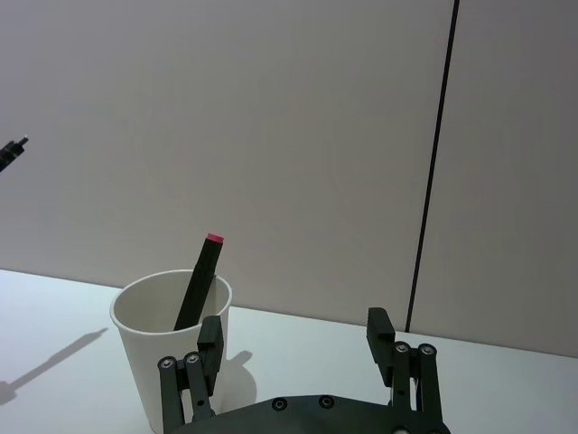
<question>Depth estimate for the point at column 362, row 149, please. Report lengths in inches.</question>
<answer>14.1 in</answer>
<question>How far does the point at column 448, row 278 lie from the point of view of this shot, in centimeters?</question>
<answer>38.7 cm</answer>
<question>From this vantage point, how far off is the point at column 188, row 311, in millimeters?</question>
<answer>293 mm</answer>
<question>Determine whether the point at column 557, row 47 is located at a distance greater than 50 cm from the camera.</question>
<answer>Nope</answer>
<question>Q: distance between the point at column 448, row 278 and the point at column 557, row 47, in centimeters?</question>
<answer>23.3 cm</answer>
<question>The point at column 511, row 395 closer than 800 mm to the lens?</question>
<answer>Yep</answer>
